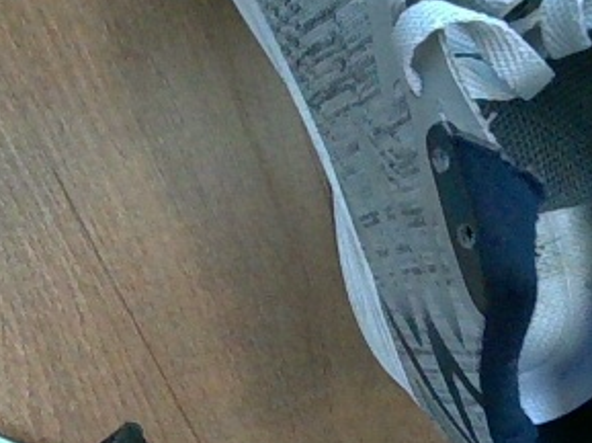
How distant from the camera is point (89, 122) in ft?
0.796

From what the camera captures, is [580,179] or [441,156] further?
[580,179]

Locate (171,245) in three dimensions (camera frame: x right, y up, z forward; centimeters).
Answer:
(-3.8, -0.8, 25.8)

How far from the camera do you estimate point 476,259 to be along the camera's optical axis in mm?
141

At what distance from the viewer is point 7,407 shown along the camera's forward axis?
0.898ft

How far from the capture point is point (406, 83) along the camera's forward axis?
148mm

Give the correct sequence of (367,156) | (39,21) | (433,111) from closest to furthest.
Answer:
(433,111) < (367,156) < (39,21)

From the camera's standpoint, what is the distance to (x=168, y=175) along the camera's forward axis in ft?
0.820

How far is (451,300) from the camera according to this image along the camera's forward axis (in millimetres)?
165

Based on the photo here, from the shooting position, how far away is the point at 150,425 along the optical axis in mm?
283

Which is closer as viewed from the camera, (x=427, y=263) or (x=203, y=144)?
(x=427, y=263)

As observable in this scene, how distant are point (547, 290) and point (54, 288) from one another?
14.8 centimetres

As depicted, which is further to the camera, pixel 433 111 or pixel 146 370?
pixel 146 370

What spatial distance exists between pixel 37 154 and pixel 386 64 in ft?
0.419

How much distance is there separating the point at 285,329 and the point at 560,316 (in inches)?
3.75

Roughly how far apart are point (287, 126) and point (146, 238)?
0.181 feet

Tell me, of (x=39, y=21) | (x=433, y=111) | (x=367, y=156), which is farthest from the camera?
(x=39, y=21)

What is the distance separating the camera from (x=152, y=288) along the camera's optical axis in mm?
263

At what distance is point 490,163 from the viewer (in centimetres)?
13.5

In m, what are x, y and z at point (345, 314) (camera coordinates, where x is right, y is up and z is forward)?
(0.017, -0.032, 0.275)

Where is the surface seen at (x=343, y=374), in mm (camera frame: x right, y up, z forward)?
(17, -54, 285)

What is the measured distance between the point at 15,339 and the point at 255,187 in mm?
89

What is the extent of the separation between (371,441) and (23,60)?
17.2 cm
